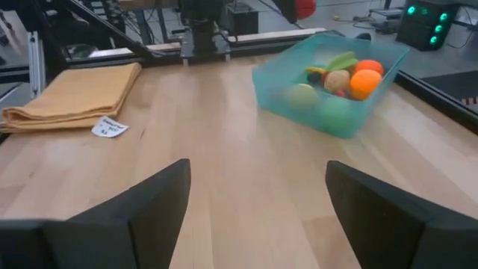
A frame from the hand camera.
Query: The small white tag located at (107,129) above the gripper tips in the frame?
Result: Yes.
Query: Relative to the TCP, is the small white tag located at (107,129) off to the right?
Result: no
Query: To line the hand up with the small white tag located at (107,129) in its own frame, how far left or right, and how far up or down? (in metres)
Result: Go 0.227 meters left and 0.080 meters down.
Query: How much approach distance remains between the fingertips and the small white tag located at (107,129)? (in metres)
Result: 0.276 meters in the pointing direction.
